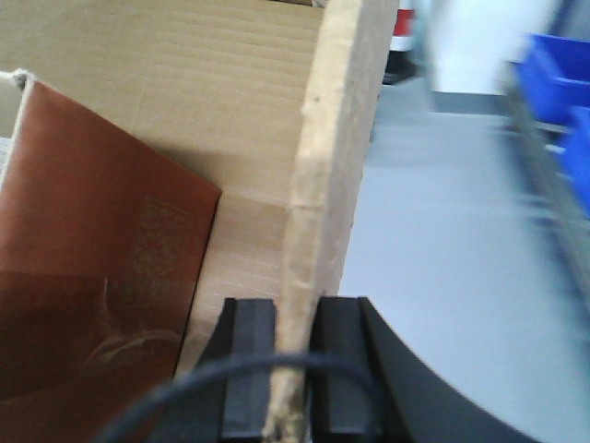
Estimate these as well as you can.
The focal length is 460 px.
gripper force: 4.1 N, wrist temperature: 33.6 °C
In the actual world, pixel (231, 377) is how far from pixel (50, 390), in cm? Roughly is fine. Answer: about 15 cm
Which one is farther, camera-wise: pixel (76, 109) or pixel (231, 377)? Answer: pixel (76, 109)
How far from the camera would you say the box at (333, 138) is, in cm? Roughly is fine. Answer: about 9 cm
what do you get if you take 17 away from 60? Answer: 60 minus 17 is 43.
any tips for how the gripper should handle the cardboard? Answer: grip the edge gently, don't crush it
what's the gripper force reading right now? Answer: the gripper force is 4.1 N.
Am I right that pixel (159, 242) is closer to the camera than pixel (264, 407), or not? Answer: no
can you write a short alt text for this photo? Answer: a close-up of a cardboard edge at a gripper, with a grey floor and blue bins blurred behind.
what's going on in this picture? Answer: a dark gripper is right up against the edge of a piece of cardboard, with a reddish-brown item on the left and a blurry grey floor with blue containers on the right.
